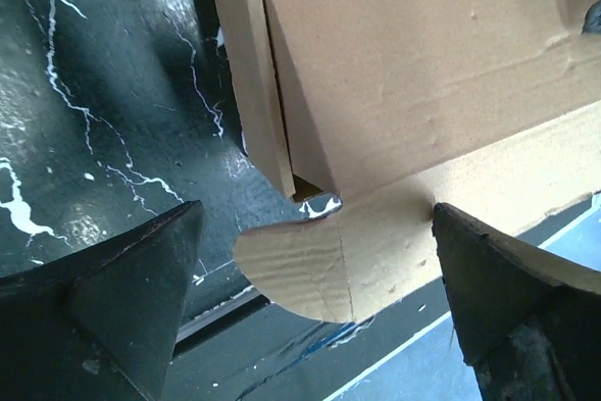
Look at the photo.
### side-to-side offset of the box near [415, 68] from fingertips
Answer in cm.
Right: 3.7 cm.

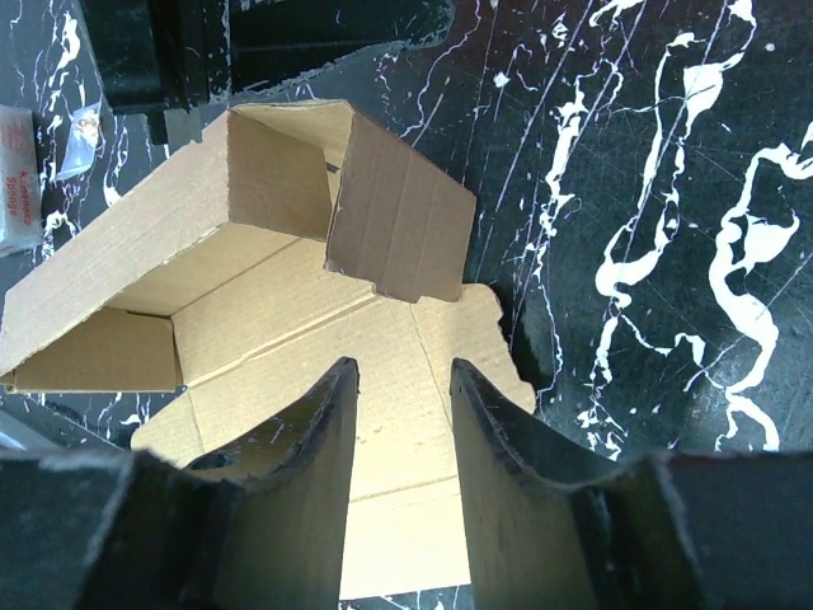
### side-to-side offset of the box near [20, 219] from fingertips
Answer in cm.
Left: 30.4 cm.

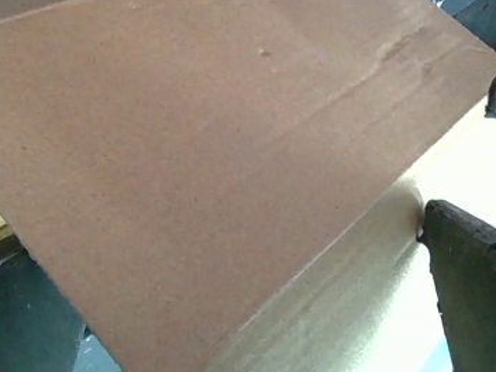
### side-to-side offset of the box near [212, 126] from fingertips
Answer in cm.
Left: 1.1 cm.

